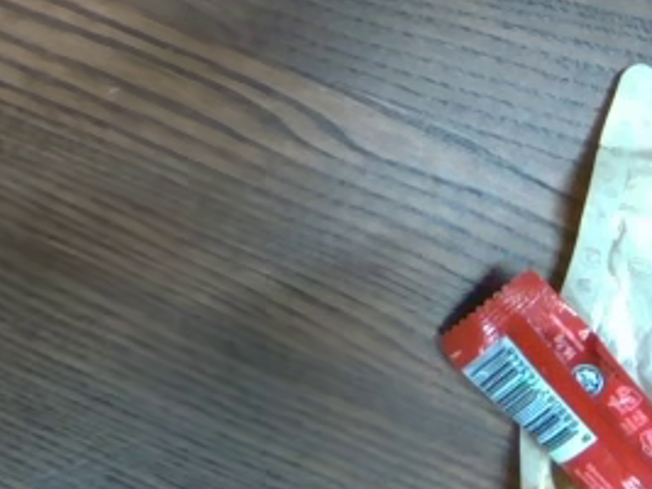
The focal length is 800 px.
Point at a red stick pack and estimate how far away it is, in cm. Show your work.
Location: (523, 348)
Edges: (564, 466), (639, 392)
Apparent size = √((639 − 564)² + (466 − 392)²) = 105 px
Physical size ≈ 2.7 cm
Depth = focal length × physical size ÷ apparent size = 800 × 2.7 ÷ 105 = 20.6 cm
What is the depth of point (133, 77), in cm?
22.6
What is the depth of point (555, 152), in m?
0.22
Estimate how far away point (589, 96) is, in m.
0.22
